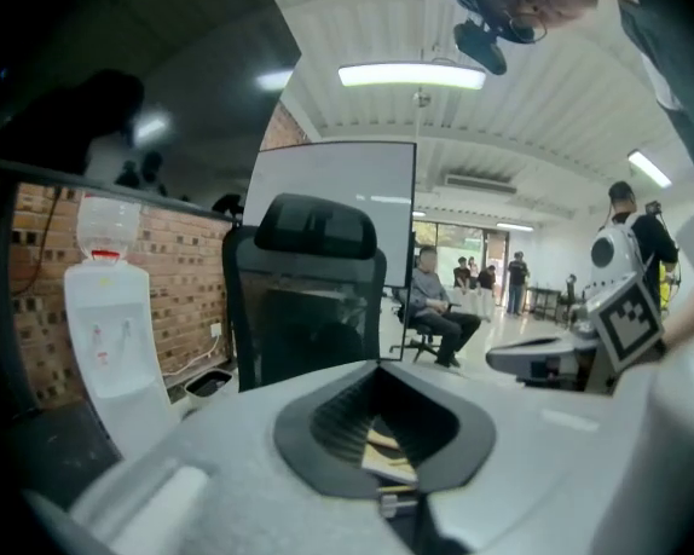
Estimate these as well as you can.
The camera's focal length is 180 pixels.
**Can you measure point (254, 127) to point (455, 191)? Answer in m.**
Straight line: 3.609 meters.

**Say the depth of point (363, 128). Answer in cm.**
Around 203.1 centimeters.

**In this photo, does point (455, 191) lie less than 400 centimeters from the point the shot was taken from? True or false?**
True.

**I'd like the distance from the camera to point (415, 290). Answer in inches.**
Around 60.6 inches.

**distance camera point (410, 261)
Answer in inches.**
Point (410, 261) sits about 34.0 inches away.

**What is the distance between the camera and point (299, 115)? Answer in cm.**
It's about 162.2 centimeters away.

